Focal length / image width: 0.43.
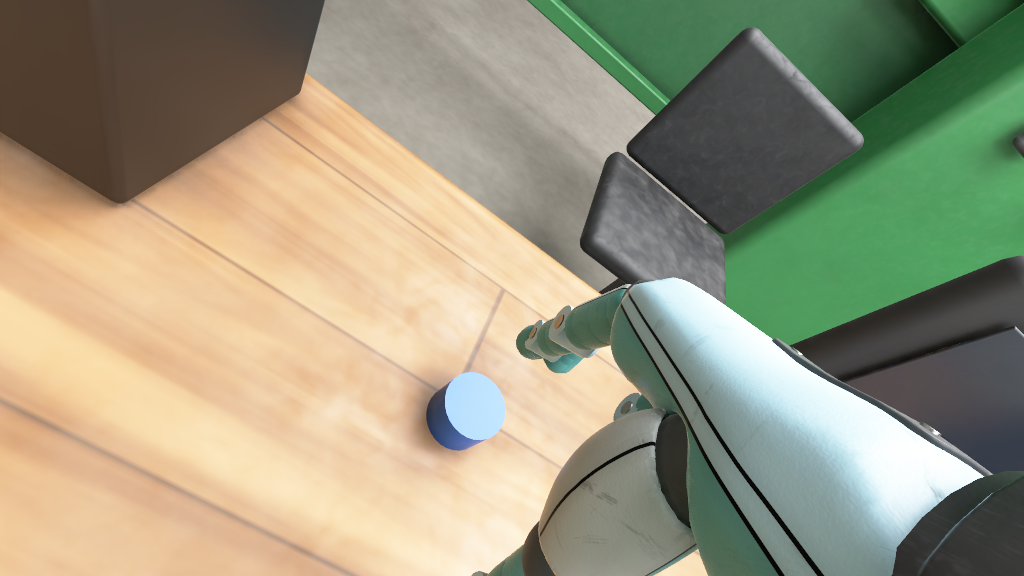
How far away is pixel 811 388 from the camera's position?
0.263 ft

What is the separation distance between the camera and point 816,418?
72 millimetres

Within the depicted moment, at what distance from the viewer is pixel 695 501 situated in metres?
0.079

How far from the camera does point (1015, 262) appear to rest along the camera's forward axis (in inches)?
11.10

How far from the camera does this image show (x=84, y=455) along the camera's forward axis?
21.5cm

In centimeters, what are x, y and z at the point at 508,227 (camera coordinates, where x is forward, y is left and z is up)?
(46.1, 0.4, 6.1)

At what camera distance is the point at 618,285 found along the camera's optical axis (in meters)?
1.398

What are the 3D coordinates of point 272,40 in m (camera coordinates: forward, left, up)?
(0.302, 0.158, 0.163)

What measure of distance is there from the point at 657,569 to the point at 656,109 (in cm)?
217.7

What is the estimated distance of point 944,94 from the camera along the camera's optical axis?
1.398m

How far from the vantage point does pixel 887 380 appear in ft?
1.132

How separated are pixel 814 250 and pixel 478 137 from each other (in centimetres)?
140.5

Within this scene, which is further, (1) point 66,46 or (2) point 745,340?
(1) point 66,46

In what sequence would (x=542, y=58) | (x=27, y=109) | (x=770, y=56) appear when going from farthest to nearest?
(x=542, y=58), (x=770, y=56), (x=27, y=109)

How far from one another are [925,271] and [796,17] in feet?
3.432

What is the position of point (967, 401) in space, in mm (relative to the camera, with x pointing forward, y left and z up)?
(336, -334, -83)

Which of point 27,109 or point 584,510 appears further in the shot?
point 27,109

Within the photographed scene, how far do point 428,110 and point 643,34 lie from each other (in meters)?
0.937

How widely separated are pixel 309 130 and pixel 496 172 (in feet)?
5.152

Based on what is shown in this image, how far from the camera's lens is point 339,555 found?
0.250 metres

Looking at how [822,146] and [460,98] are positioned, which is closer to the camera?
[822,146]

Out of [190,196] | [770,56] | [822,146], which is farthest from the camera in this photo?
[822,146]

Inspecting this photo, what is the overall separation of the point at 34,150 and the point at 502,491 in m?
0.348
